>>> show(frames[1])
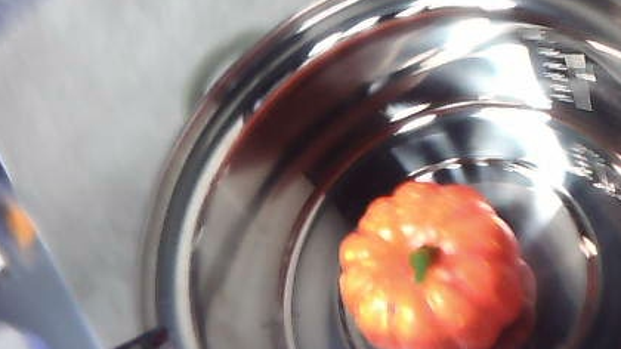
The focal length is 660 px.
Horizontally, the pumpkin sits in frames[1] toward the right.
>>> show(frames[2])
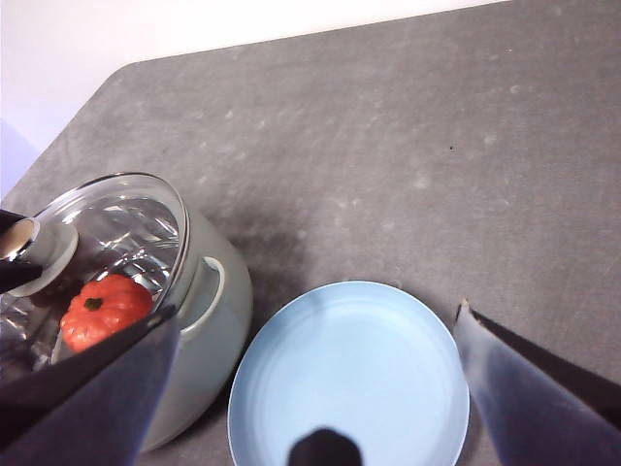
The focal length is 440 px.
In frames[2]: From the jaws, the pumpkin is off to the left as seen in the photo.
